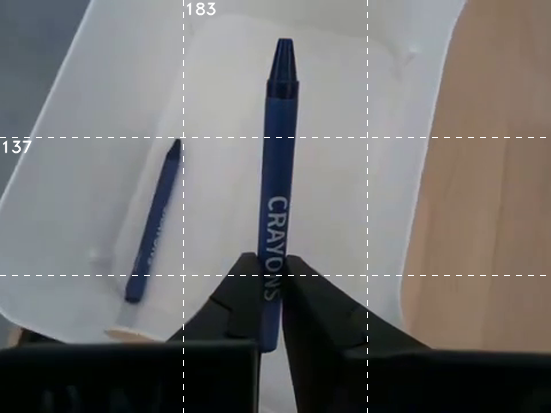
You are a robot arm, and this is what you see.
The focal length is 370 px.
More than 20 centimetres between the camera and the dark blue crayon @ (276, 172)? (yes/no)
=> No.
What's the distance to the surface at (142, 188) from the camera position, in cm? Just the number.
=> 19.6
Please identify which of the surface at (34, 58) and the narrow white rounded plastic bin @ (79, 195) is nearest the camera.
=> narrow white rounded plastic bin @ (79, 195)
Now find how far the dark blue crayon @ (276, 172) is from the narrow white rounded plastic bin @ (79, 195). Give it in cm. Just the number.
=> 10.6
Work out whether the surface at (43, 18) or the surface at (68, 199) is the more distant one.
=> surface at (43, 18)
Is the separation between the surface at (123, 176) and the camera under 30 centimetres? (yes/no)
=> Yes.
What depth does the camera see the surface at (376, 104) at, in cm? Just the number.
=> 21.2
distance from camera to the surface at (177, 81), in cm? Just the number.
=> 21.2
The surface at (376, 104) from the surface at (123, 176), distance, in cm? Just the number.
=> 14.4
